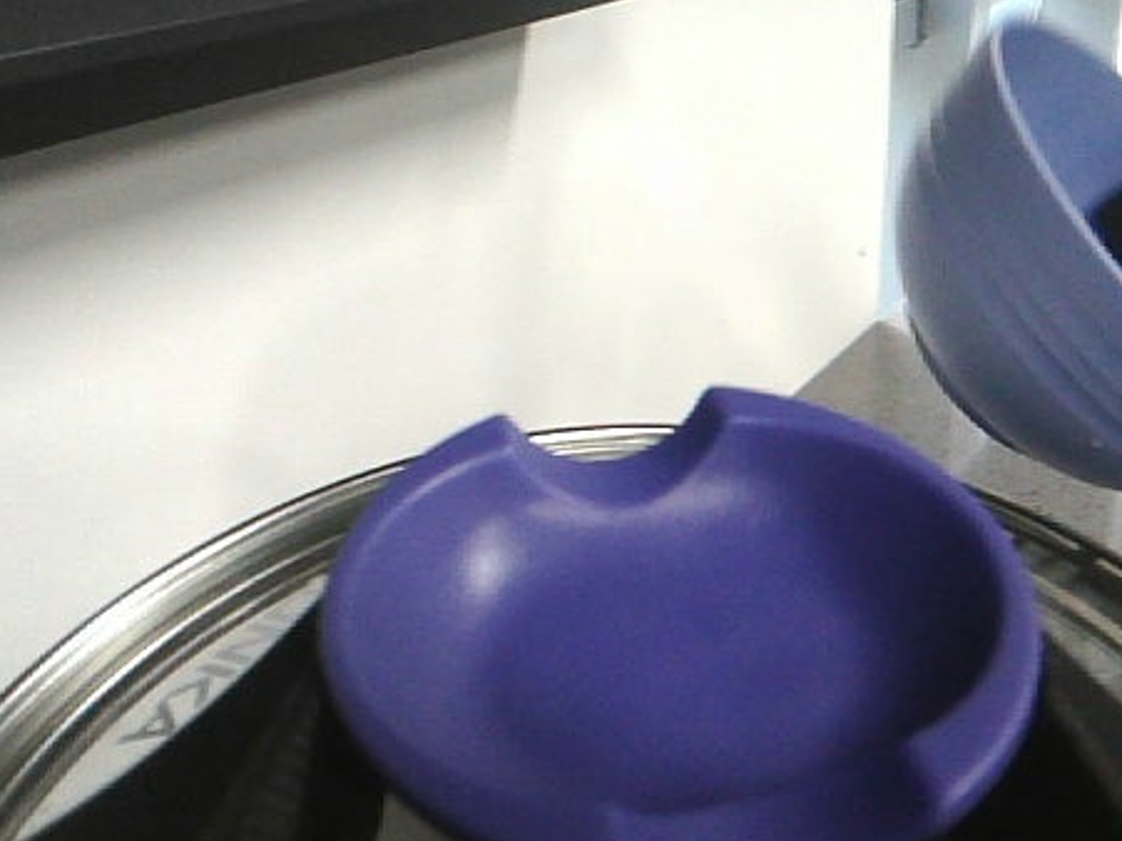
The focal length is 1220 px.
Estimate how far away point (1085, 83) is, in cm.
40.0
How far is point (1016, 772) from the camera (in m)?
0.11
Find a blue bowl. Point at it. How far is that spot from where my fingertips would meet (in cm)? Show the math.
Where the fingertips would meet: pixel (671, 677), depth ≈ 11.6 cm
Blue bowl: pixel (710, 670), depth ≈ 11.2 cm
Ahead = object depth - fingertip depth = 11.2 - 11.6 = -0.4 cm
Right of the fingertips ≈ 0.4 cm
Down from the fingertips ≈ -0.2 cm
Total distance = √(ahead² + right² + down²) = √((-0.4)² + 0.4² + (-0.2)²) = 0.6 cm
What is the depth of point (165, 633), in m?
0.17
